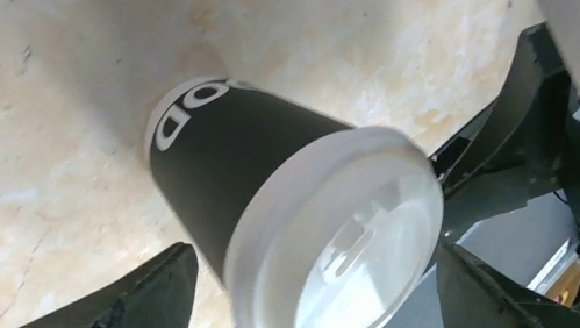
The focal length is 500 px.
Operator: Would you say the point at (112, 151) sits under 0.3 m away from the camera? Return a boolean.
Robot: True
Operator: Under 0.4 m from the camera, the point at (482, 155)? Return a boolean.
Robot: True
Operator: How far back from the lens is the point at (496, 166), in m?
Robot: 0.194 m.
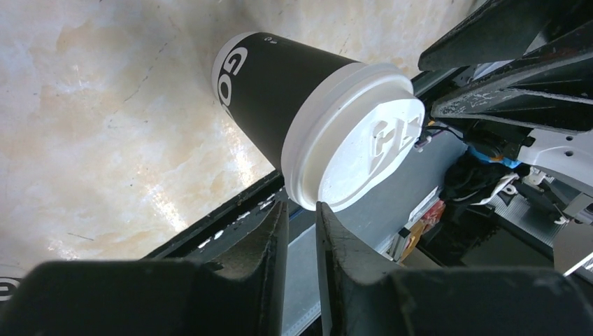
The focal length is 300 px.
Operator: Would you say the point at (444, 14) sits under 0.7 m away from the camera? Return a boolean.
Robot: True
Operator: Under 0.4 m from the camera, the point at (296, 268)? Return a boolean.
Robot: False
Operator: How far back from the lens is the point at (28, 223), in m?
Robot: 0.182 m.
